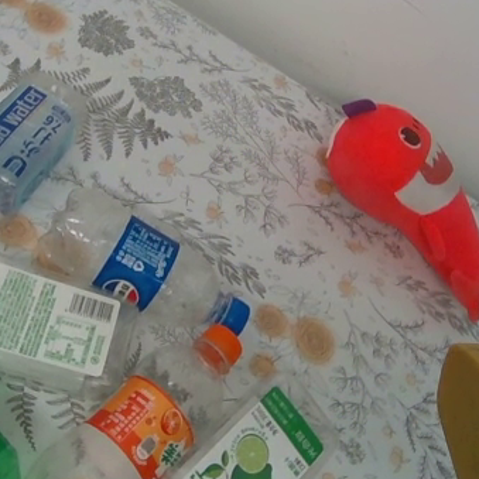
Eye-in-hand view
Q1. If a robot cleared objects in order of distance from the camera, nearest first, would the orange-labelled bottle at (146,418) be cleared before the fish plush?
A1. Yes

Q2. With a horizontal ruler's zero at the left edge of the photo, which has the larger reading, the fish plush or the orange-labelled bottle at (146,418)?
A2. The fish plush

Q3. If every pixel's x is replaced by the image width minus x, which side of the fish plush does the orange-labelled bottle at (146,418) land on, left or right?
A3. Right

